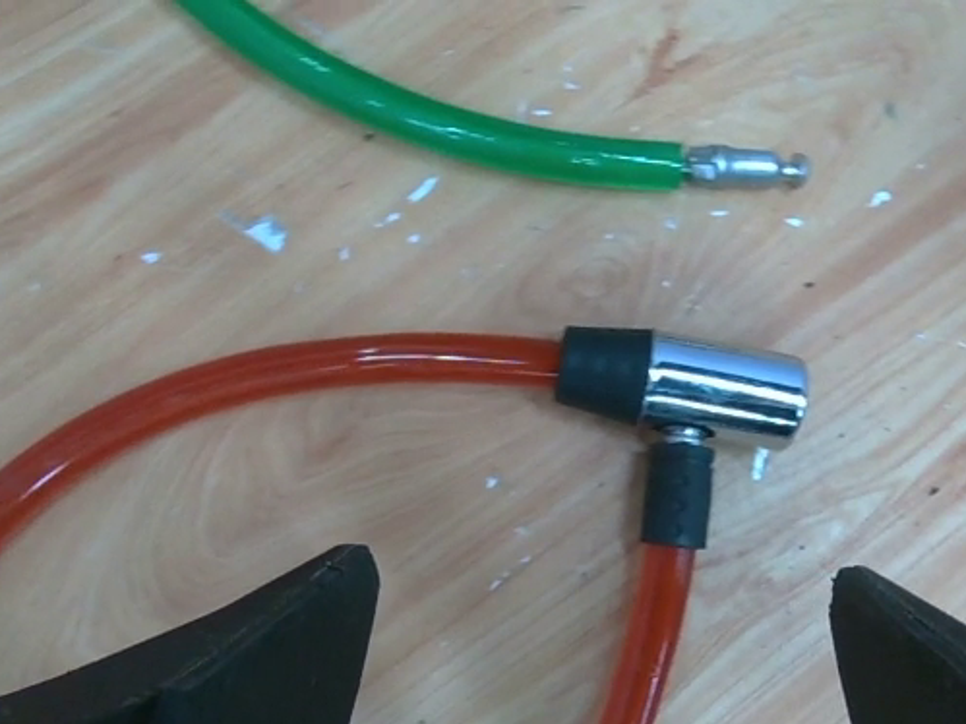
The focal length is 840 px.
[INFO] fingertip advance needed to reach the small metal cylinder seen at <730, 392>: 6.3 centimeters
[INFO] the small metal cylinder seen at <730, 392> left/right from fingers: right by 3.0 centimeters
